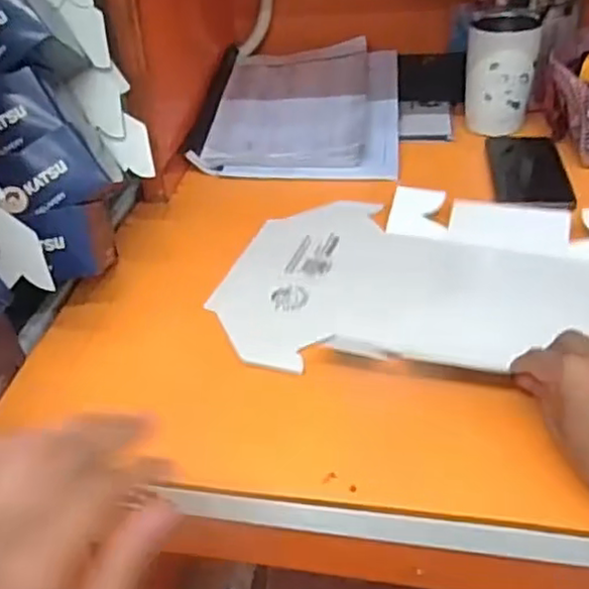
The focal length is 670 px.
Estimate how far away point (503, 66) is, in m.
0.77
